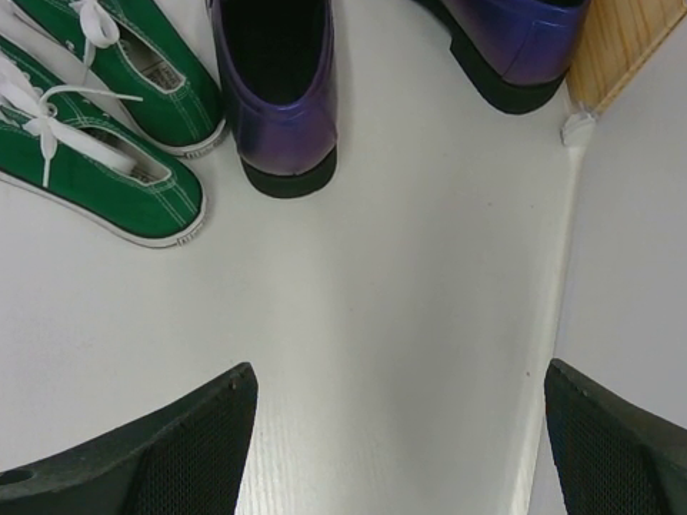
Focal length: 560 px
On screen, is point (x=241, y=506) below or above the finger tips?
below
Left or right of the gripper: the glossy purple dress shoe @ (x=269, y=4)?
left
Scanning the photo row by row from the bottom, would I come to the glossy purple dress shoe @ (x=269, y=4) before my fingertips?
no
